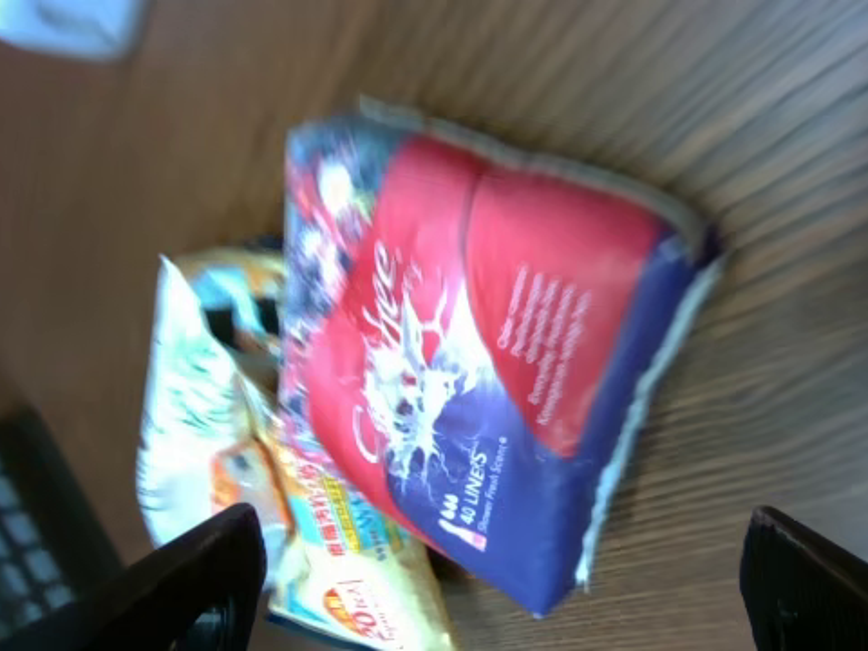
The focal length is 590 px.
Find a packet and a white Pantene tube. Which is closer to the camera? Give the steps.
Packet: at (501, 273), depth ≈ 14.8 cm
White Pantene tube: at (73, 28), depth ≈ 27.5 cm
Comparison: 14.8 < 27.5
Answer: packet
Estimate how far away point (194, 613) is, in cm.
7.5
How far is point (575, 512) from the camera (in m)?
0.168
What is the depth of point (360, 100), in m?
0.228
